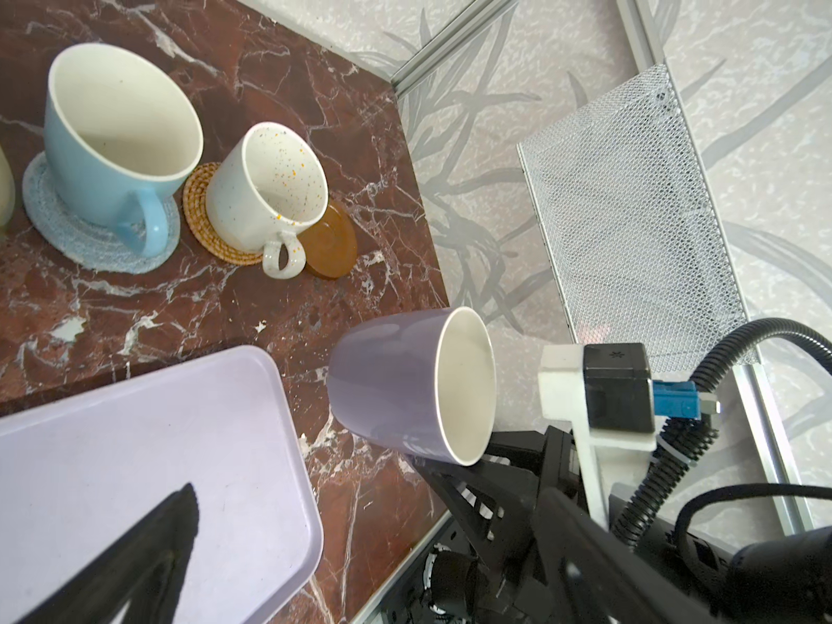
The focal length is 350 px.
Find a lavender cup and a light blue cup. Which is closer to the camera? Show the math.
Lavender cup: at (410, 382), depth ≈ 19.5 cm
Light blue cup: at (121, 124), depth ≈ 26.9 cm
Depths: 19.5 < 26.9
Closer: lavender cup
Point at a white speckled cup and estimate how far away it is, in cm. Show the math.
Position in the image: (271, 159)
Edges: (236, 248), (313, 151)
Apparent span = √((313 - 236)² + (248 - 151)²) = 124 px
Physical span ≈ 11.7 cm
Depth = focal length × physical span / apparent span = 350 × 11.7 / 124 = 33.0 cm
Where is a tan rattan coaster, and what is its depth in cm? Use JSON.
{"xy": [195, 189], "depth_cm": 35.3}
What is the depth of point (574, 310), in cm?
52.0
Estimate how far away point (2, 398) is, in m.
0.230
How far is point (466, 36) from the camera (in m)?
0.647
